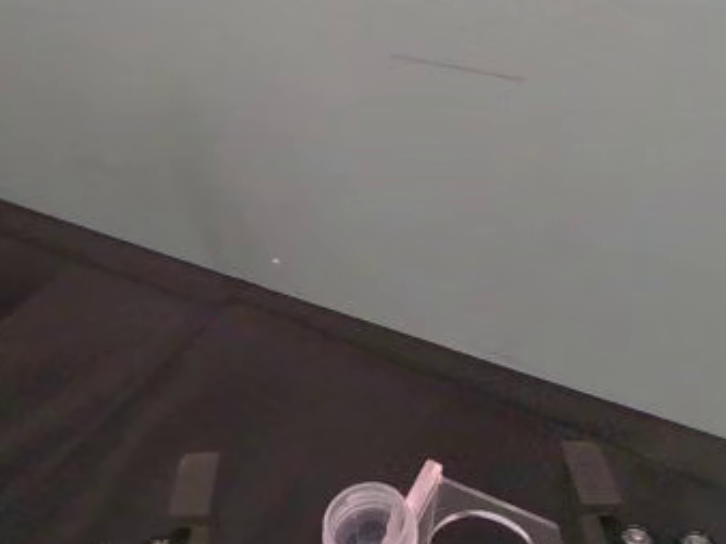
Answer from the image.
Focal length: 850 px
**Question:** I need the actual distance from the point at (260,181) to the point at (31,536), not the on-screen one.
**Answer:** 21.9 in

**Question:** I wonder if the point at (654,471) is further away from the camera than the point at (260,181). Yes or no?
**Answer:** No

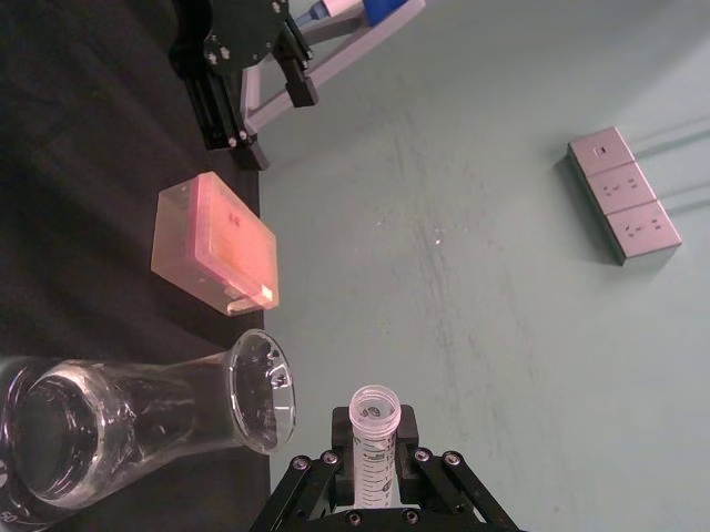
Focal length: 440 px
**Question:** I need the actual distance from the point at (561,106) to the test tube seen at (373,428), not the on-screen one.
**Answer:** 35.7 in

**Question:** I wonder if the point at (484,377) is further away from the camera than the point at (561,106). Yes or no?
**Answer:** No

